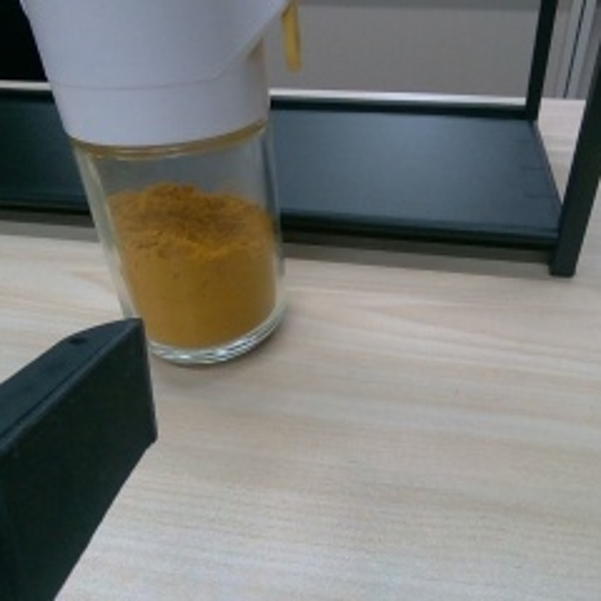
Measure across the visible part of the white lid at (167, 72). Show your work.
True size ≈ 5.4 cm
Edge pixels: (46, 72), (264, 72)
Size in pixels = 264 − 46 = 218 px
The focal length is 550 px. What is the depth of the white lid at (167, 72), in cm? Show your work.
Depth = focal length × true size / size in pixels = 550 × 5.4 / 218 = 13.6 cm
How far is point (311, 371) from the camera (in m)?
0.186
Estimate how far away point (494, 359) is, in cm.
19.1
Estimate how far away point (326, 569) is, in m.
0.128
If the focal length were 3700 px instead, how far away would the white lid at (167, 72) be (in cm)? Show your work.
Depth = focal length × true size / size in pixels = 3700 × 5.4 / 218 = 91.7 cm
